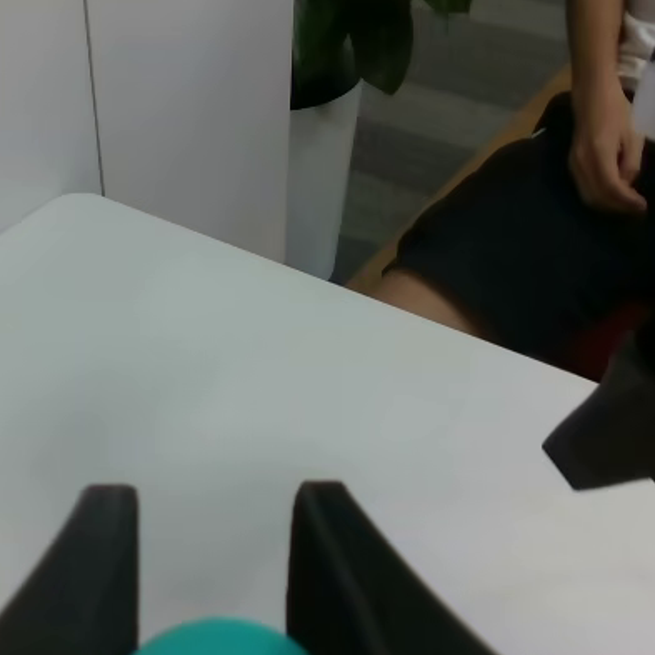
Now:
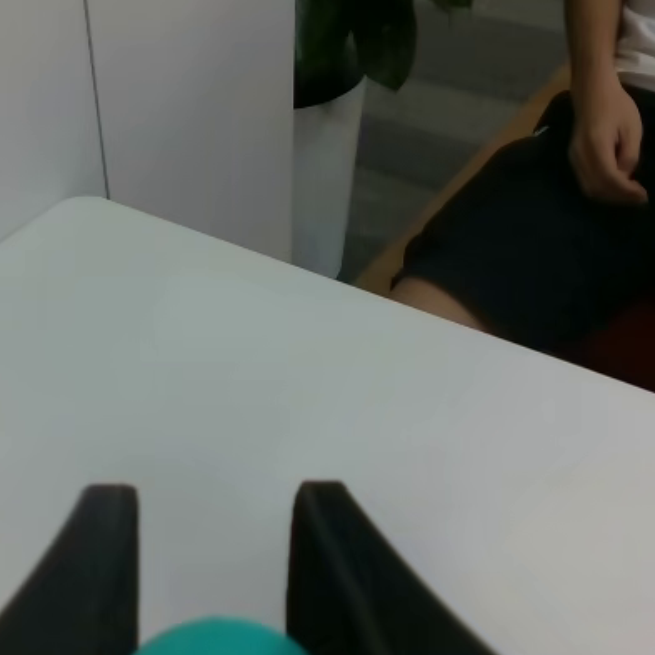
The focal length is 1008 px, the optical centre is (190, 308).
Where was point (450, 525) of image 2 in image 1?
[438, 529]
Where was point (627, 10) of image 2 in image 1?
[628, 17]
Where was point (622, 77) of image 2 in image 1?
[623, 83]
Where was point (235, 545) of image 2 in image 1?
[224, 545]
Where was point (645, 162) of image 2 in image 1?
[646, 171]
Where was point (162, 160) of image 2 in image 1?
[158, 159]
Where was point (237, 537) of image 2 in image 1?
[226, 537]
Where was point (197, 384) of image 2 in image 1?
[189, 383]
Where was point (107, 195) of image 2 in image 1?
[102, 193]
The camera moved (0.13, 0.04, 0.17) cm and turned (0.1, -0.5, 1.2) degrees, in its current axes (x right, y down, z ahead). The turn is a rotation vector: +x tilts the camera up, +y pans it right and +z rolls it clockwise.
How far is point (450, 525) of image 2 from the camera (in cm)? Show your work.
Same point in image 1: (438, 529)
Lens distortion: small
With the camera's turn undone = (438, 529) rotated by (-0.1, 0.5, -1.2) degrees = (452, 526)
Parallax in x = 452 − 450 = 2 px, too small to triangulate
Depth ≈ 51.5 cm
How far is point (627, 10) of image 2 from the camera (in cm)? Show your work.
Same point in image 1: (628, 17)
Lens distortion: small
With the camera's turn undone = (628, 17) rotated by (-0.1, 0.5, -1.2) degrees = (632, 9)
Parallax in x = 632 − 627 = 5 px, too small to triangulate
Depth ≈ 91.0 cm
